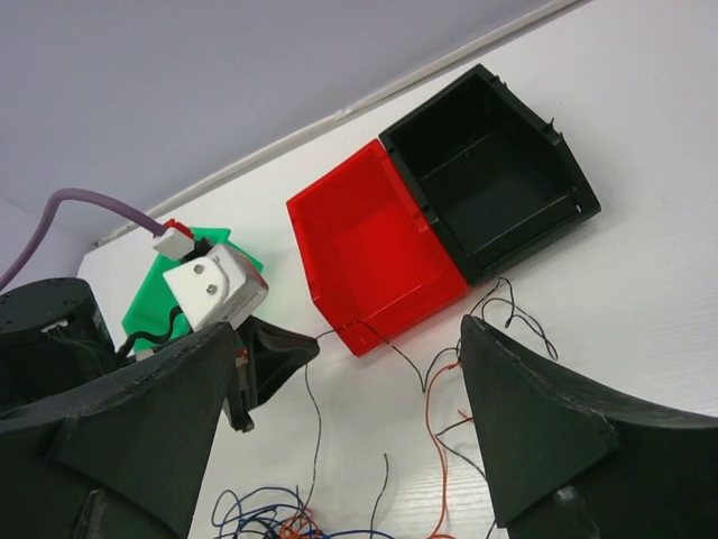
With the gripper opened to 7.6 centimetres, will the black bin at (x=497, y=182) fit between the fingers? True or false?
False.
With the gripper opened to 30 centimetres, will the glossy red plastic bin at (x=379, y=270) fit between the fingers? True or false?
True.
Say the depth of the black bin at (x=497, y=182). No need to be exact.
44 centimetres.
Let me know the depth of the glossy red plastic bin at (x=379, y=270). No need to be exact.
47 centimetres.
